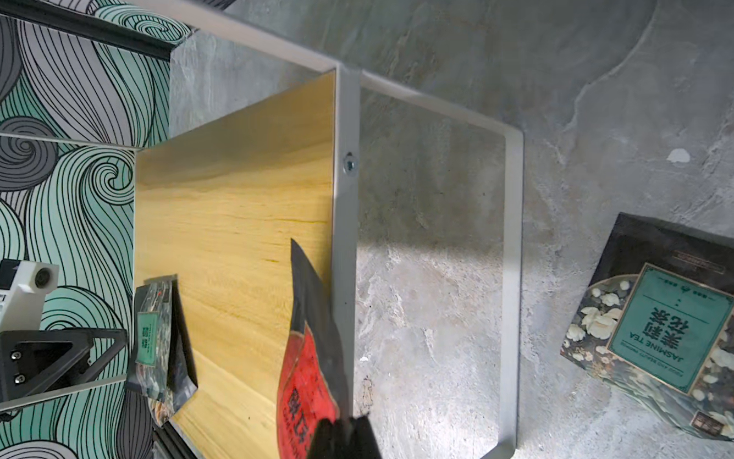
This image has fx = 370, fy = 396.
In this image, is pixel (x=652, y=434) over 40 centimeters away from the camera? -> No.
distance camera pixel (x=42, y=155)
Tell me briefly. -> It's roughly 61.6 centimeters from the lens.
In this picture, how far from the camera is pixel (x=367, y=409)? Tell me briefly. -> Close to 35.0 centimeters.
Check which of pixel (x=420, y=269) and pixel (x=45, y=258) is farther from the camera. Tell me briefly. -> Pixel (x=45, y=258) is the more distant one.
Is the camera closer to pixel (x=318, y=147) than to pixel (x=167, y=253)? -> Yes.
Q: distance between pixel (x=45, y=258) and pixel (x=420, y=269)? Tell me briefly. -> That's roughly 71.1 centimeters.
